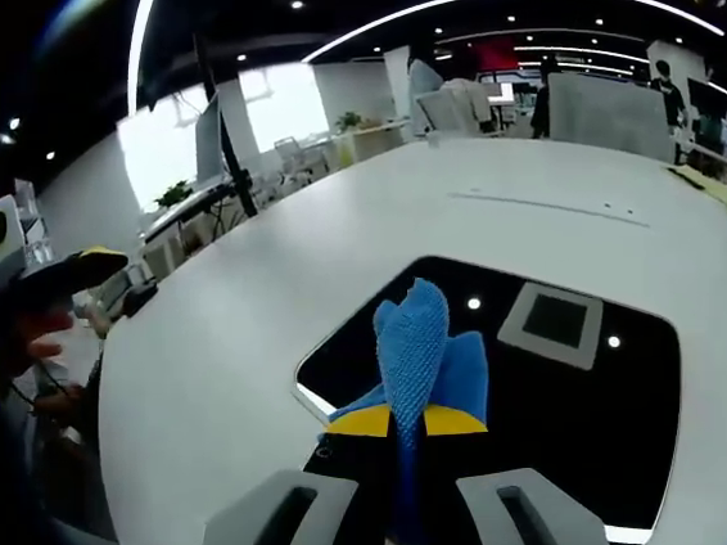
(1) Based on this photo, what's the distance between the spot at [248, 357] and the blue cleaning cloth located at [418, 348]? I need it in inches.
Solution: Somewhere around 6.2 in.
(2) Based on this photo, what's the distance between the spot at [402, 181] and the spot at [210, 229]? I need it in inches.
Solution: Somewhere around 131.5 in.
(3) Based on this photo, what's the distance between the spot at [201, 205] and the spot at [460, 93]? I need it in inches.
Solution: Somewhere around 64.1 in.
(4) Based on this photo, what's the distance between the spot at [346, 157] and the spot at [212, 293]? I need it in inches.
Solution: Somewhere around 144.5 in.
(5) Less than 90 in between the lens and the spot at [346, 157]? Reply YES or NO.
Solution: NO
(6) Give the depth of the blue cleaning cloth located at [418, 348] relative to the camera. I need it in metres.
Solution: I'd estimate 0.109 m.
